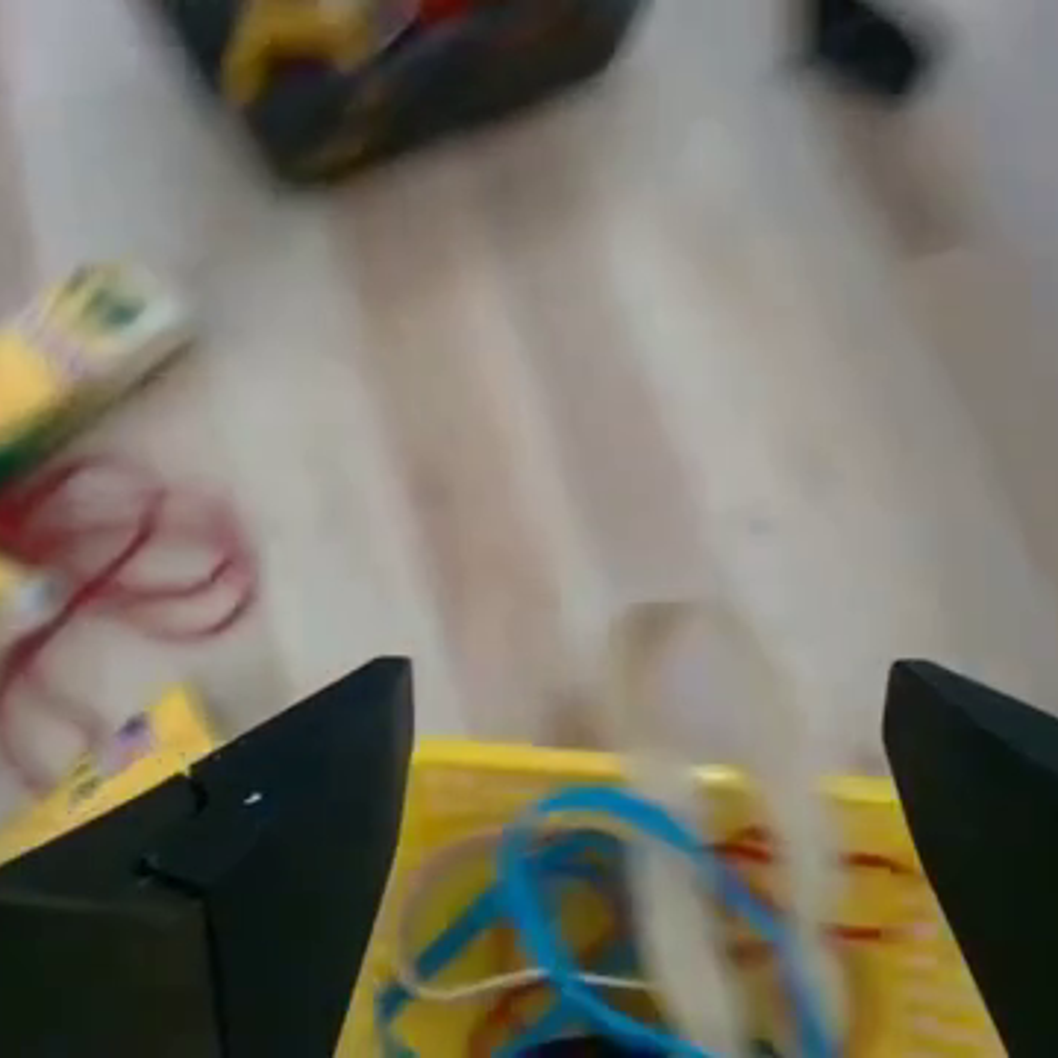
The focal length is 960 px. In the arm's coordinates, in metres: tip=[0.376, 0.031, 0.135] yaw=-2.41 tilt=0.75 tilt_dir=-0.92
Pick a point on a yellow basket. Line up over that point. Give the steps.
Yellow basket: pixel (480, 780)
Where the gripper would land: (580, 790)
Offset right in the picture ~ -0.020 m
Offset up in the picture ~ 0.003 m
Picture right, in the arm's axes = (cos(yaw), sin(yaw)) = (cos(-2.41), sin(-2.41)) = (-0.744, -0.668)
Picture up, in the arm's axes = (-sin(yaw), cos(yaw)) = (0.668, -0.744)
Move = offset right * picture right + offset up * picture up = -0.020 * (-0.744, -0.668) + 0.003 * (0.668, -0.744) = (0.017, 0.011) m
Target = tip + move = (0.376, 0.031) + (0.017, 0.011) = (0.393, 0.042) m
Length of the move = sqrt(0.017**2 + 0.011**2) = 0.02025 m
Lined up before moving (within 0.02 m)? 0.02025 >= 0.02, so no
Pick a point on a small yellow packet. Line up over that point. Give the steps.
Small yellow packet: pixel (160, 745)
Where the gripper would land: (580, 790)
Offset right in the picture ~ -0.096 m
Offset up in the picture ~ 0.013 m
Picture right, in the arm's axes = (cos(yaw), sin(yaw)) = (cos(-2.41), sin(-2.41)) = (-0.744, -0.668)
Picture up, in the arm's axes = (-sin(yaw), cos(yaw)) = (0.668, -0.744)
Move = offset right * picture right + offset up * picture up = -0.096 * (-0.744, -0.668) + 0.013 * (0.668, -0.744) = (0.080, 0.054) m
Target = tip + move = (0.376, 0.031) + (0.080, 0.054) = (0.456, 0.085) m
Length of the move = sqrt(0.080**2 + 0.054**2) = 0.097 m
Lined up before moving (within 0.02 m)? 0.097 >= 0.02, so no
